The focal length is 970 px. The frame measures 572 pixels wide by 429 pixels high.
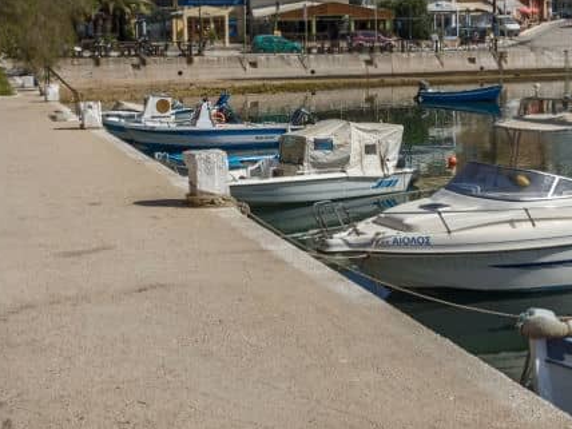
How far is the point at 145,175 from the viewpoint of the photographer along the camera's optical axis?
17.5 m

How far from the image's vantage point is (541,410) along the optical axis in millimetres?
6622

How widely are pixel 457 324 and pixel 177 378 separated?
8.33 meters

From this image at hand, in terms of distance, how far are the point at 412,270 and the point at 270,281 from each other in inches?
212

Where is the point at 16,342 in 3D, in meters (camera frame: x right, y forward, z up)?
(-2.17, 7.98, -1.03)

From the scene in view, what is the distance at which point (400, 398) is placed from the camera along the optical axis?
6801mm

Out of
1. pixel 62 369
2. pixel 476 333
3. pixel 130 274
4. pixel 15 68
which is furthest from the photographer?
pixel 15 68

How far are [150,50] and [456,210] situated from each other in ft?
162

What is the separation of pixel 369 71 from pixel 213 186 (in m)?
50.7

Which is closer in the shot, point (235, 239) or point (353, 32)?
point (235, 239)

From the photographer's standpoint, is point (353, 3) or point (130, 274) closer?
point (130, 274)

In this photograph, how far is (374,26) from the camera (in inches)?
2995

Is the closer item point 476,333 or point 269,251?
point 269,251

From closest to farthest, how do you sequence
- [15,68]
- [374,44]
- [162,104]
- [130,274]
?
[130,274]
[162,104]
[15,68]
[374,44]

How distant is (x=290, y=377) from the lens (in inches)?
282

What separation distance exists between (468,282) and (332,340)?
7260mm

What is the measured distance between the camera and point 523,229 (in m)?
14.6

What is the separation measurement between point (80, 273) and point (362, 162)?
44.6 feet

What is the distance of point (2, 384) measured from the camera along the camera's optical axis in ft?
23.2

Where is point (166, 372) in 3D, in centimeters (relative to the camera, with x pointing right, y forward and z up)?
(-88, 729, -115)

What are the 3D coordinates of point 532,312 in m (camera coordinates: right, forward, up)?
(2.27, 8.98, -0.89)

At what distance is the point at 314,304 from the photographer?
359 inches

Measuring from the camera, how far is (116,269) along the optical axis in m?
10.4
